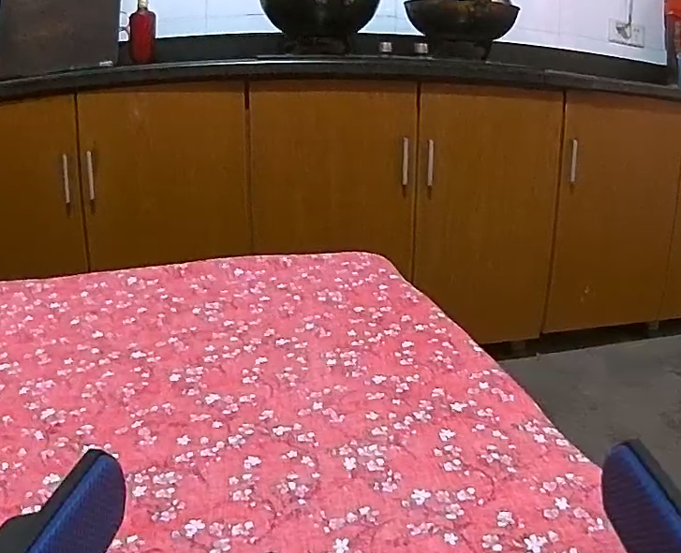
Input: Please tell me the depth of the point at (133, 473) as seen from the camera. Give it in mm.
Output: 332 mm from the camera.
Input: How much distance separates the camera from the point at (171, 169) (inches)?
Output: About 47.5 in.
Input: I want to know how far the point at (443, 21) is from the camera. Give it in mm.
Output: That's 1423 mm.
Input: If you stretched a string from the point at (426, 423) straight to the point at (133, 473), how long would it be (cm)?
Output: Looks like 20.2 cm.
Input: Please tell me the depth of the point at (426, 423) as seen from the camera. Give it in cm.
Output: That's 39.4 cm.
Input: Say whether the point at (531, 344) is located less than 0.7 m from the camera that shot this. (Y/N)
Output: N
